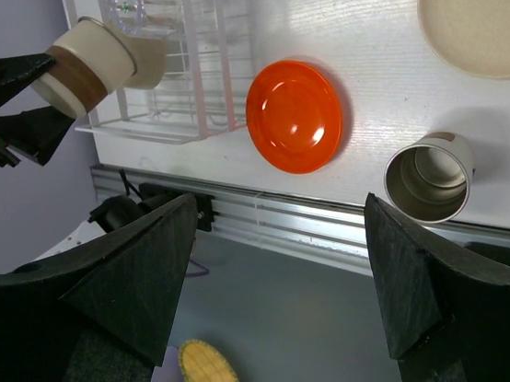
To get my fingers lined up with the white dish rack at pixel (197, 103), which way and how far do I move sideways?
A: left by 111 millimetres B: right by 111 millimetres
A
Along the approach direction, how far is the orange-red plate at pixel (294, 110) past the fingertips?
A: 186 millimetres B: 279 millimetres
B
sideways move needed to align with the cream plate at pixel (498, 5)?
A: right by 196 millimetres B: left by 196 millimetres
A
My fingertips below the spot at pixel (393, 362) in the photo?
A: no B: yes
A
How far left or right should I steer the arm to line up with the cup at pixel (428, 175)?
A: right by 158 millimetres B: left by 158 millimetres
A
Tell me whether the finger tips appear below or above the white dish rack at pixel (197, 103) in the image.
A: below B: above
A
